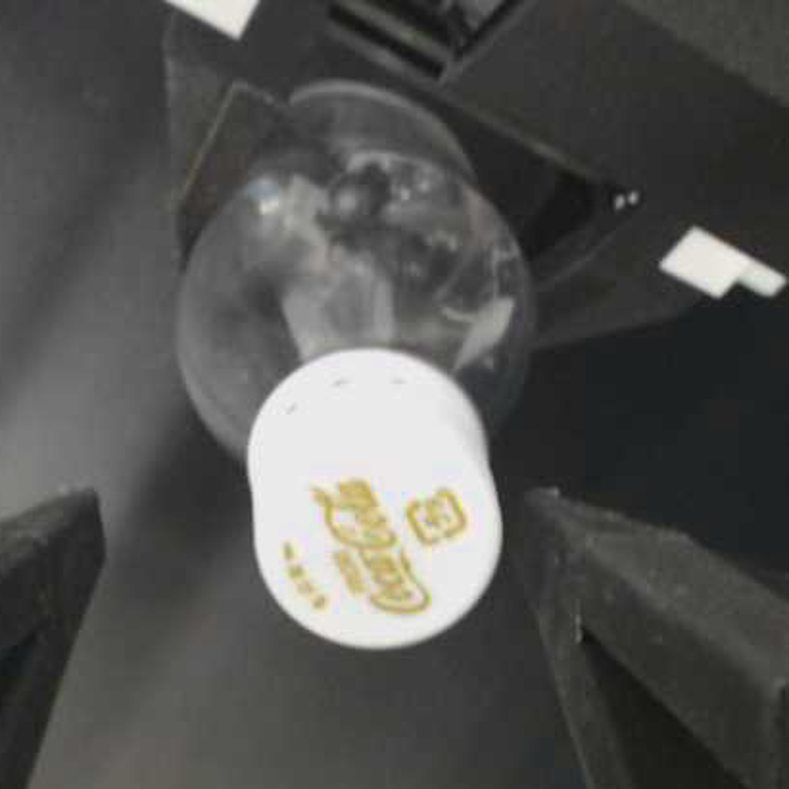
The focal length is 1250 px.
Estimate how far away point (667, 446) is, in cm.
33.6
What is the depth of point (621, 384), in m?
0.330
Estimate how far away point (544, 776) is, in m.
0.377
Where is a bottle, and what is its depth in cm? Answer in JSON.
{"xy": [358, 308], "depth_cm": 19.7}
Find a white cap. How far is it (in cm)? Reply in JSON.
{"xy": [371, 478], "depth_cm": 14.3}
